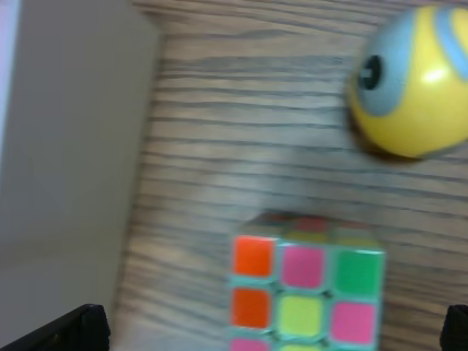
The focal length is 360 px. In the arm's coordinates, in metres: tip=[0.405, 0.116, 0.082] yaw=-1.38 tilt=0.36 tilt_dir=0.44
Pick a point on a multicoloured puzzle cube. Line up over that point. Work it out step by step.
Multicoloured puzzle cube: at (307, 261)
Where the gripper would land: (278, 283)
Gap right in the image ≈ 0.011 m
Gap up in the image ≈ 0.008 m
Image right, in the arm's axes = (cos(yaw), sin(yaw)) = (cos(-1.38), sin(-1.38)) = (0.190, -0.982)
Image up, in the arm's axes = (-sin(yaw), cos(yaw)) = (0.982, 0.190)
Move = gap right × image right + gap up × image up = 0.011 × (0.190, -0.982) + 0.008 × (0.982, 0.190) = (0.010, -0.009) m
Target = tip + move = (0.405, 0.116) + (0.010, -0.009) = (0.415, 0.107) m
Length of the move = √(0.010² + (-0.009)²) = 0.013 m
Lined up before moving (within 0.02 m)? 0.013 < 0.02, so yes
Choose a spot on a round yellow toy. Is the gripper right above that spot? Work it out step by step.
Round yellow toy: at (429, 81)
Where the gripper would land: (278, 283)
Gap right in the image ≈ 0.050 m
Gap up in the image ≈ 0.071 m
Image right, in the arm's axes = (cos(yaw), sin(yaw)) = (cos(-1.38), sin(-1.38)) = (0.190, -0.982)
Image up, in the arm's axes = (-sin(yaw), cos(yaw)) = (0.982, 0.190)
Move = gap right × image right + gap up × image up = 0.050 × (0.190, -0.982) + 0.071 × (0.982, 0.190) = (0.079, -0.036) m
Target = tip + move = (0.405, 0.116) + (0.079, -0.036) = (0.484, 0.080) m
Length of the move = √(0.079² + (-0.036)²) = 0.087 m
Lined up (within 0.02 m)? 0.087 ≥ 0.02, so no
